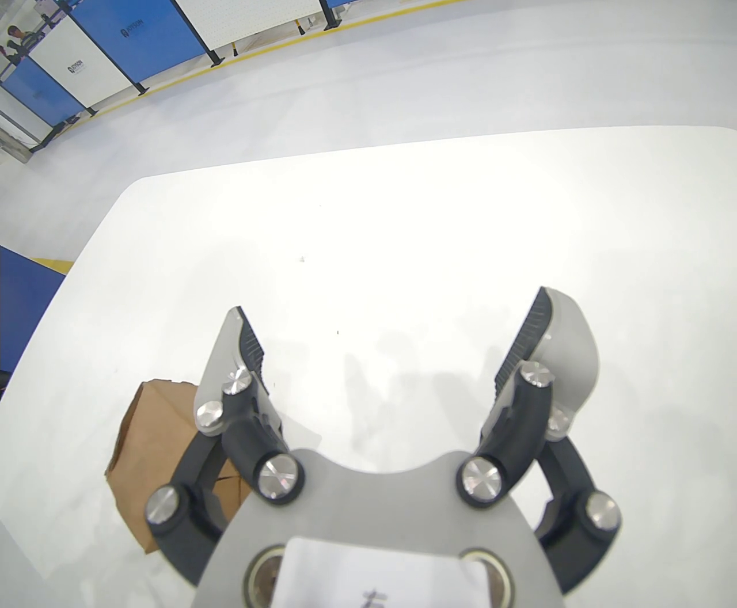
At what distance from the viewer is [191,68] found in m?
3.106

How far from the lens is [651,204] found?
0.796ft

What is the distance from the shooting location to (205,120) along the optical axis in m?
2.279

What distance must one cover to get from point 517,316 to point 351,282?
158 mm

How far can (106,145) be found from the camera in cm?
282.9

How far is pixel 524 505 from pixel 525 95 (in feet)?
5.639

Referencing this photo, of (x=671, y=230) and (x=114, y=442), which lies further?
(x=114, y=442)

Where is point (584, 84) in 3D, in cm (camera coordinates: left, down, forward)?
(-97.5, -99.2, 125.5)

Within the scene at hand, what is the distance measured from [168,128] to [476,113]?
2.779 metres

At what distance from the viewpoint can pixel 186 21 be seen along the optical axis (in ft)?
8.622

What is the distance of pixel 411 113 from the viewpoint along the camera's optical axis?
150.5 cm

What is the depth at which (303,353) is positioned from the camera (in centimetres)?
27.1

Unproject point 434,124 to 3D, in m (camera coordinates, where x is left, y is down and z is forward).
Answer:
(-0.295, -0.870, 1.413)

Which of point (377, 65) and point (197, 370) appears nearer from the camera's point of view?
point (197, 370)

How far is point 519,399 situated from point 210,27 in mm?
4301

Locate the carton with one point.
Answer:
(152,426)

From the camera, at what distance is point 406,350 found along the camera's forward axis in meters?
0.245

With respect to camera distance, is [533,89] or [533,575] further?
[533,89]
